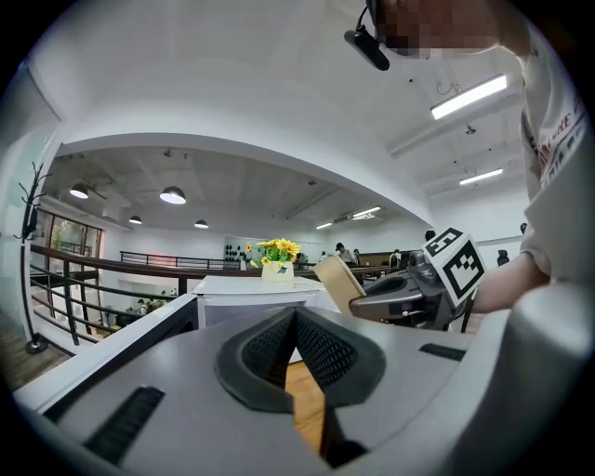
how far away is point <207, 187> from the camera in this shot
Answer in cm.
359
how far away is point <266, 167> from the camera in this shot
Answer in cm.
313
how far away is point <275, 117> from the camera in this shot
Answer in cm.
134
